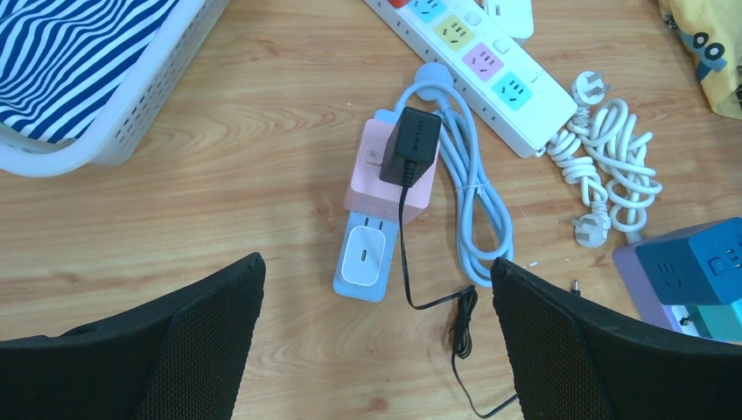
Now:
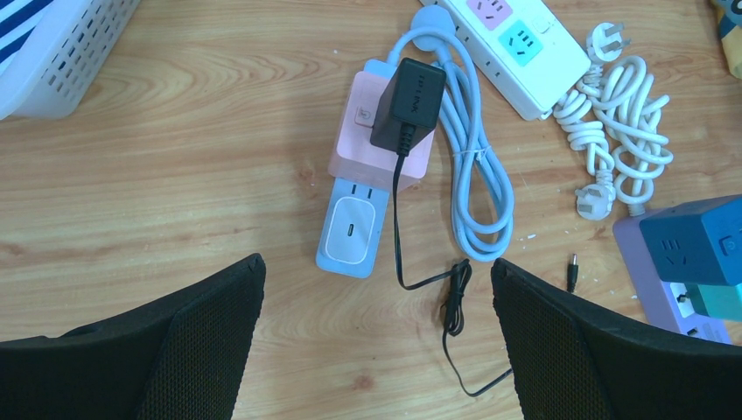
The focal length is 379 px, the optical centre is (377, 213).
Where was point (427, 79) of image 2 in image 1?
[425, 123]
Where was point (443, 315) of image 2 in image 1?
[452, 338]
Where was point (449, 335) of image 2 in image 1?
[458, 358]
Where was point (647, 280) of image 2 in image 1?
[649, 304]
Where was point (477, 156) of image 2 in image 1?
[477, 190]
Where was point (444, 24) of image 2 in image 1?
[442, 78]
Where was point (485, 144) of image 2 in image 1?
[484, 180]
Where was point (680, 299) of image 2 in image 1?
[683, 322]
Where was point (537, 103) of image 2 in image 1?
[531, 142]
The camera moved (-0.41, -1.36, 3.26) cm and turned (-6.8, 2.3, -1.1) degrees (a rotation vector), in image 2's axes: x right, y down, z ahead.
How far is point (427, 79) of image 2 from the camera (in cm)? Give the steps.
In image 1: (425, 123)
Lens distortion: small
Without the rotation = (425, 123) rotated by (6.8, -2.3, 1.1) degrees = (413, 75)
Disparity in x = 413 - 427 = -14 px
Pixels from centre = 413 - 377 = 36 px
Depth = (focal length * move right - pixels from centre * move ahead) / disparity = (379 * (-0.41) - 36 * 3.26) / (-14) = (-155.39 - 117.36) / (-14) = -272.75 / (-14) = 19.5 cm
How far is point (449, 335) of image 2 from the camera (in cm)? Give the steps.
In image 1: (458, 358)
Lens distortion: small
Without the rotation = (458, 358) rotated by (6.8, -2.3, 1.1) degrees = (437, 309)
Disparity in y = 309 - 335 = -26 px
Pixels from centre = 309 - 213 = 96 px
Depth = (focal length * move down - pixels from centre * move ahead) / disparity = (379 * (-1.36) - 96 * 3.26) / (-26) = (-515.44 - 312.96) / (-26) = -828.4 / (-26) = 31.9 cm
